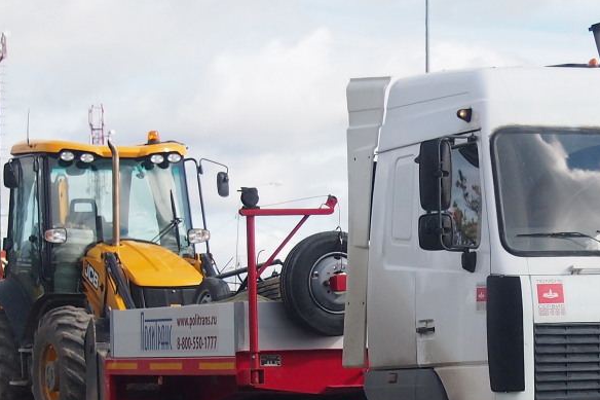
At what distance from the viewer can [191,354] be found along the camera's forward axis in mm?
12261

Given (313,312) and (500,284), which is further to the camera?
(313,312)

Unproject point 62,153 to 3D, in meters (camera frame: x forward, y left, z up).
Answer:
(16.19, 2.40, 0.47)

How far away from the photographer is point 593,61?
33.9 ft

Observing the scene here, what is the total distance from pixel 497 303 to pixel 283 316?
309 centimetres

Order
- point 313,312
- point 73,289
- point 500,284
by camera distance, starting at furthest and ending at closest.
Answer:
point 73,289
point 313,312
point 500,284

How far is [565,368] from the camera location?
891 cm

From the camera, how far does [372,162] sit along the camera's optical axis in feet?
35.4

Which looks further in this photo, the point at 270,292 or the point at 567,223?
the point at 270,292

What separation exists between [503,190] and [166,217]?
7.39 meters

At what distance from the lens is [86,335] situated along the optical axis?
1463cm

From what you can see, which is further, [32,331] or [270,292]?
[32,331]

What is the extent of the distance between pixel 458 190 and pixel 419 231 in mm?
345

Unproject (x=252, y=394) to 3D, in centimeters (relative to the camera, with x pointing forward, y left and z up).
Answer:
(1236, 37, -151)

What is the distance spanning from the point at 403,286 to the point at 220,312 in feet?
7.32

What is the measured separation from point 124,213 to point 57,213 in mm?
701

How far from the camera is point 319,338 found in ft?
38.6

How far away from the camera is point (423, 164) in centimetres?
945

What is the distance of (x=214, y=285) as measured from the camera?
13303mm

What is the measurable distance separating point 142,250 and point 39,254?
1.26 metres

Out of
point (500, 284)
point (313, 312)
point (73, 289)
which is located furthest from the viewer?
point (73, 289)

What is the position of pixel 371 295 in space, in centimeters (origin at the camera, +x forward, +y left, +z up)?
(1046, -47, -63)

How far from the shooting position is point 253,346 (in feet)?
37.9
